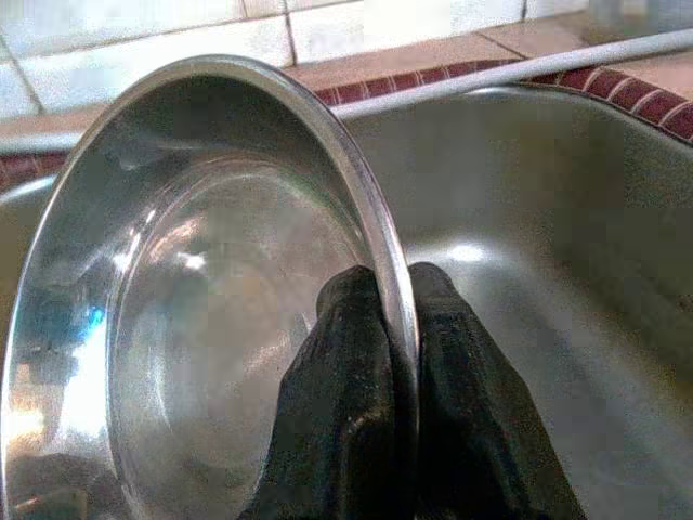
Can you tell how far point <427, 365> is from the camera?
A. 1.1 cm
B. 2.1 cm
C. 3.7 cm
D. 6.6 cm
D
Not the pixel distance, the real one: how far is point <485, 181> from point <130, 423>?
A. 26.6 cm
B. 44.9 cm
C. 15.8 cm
A
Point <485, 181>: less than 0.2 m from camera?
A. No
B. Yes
A
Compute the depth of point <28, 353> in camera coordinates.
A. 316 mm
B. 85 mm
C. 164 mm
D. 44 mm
C
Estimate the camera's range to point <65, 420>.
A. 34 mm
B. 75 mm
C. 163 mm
C
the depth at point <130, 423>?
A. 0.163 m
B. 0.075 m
A
